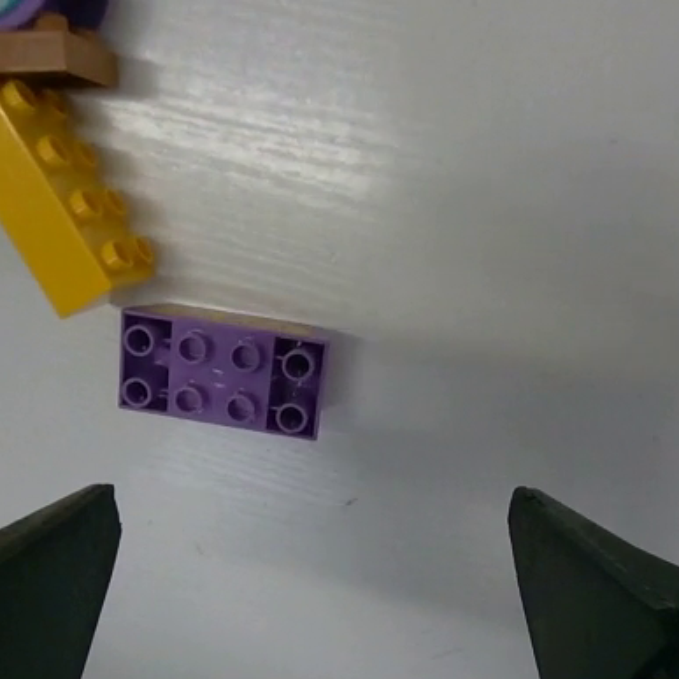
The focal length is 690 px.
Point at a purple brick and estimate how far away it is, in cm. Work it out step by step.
Position in the image: (221, 372)
Endpoints: (121, 352), (322, 387)
Size in the image = sqrt((322 - 121)^2 + (387 - 352)^2) = 204 px
True size: about 6.3 cm
Depth = focal length * true size / size in the image = 690 * 6.3 / 204 = 21.3 cm
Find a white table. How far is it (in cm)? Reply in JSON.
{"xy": [553, 193], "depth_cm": 19.7}
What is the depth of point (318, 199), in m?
0.205
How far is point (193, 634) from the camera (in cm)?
25.9
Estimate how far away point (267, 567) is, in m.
0.246
